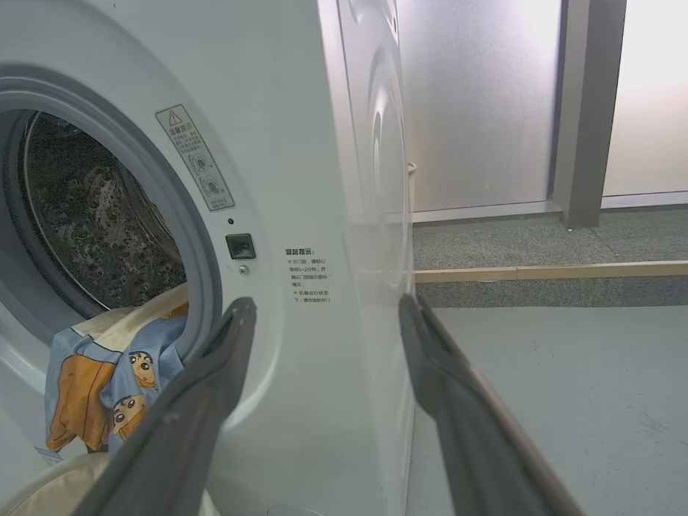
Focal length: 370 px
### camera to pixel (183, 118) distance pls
25.9 centimetres

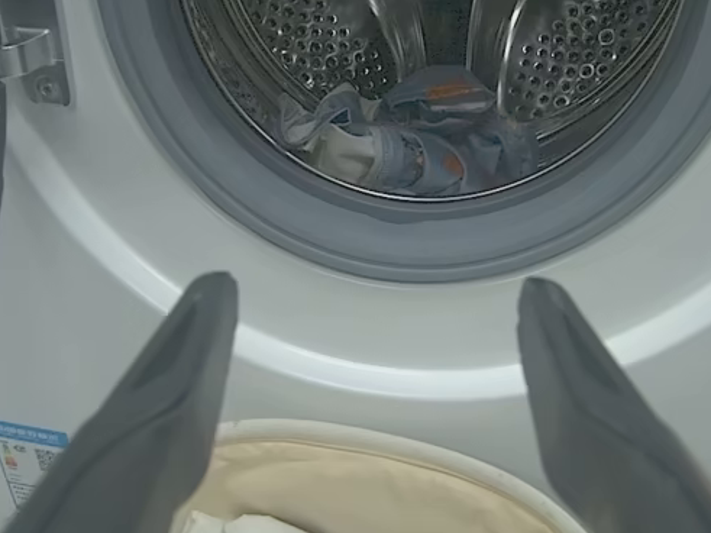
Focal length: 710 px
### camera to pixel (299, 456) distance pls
50.0 centimetres

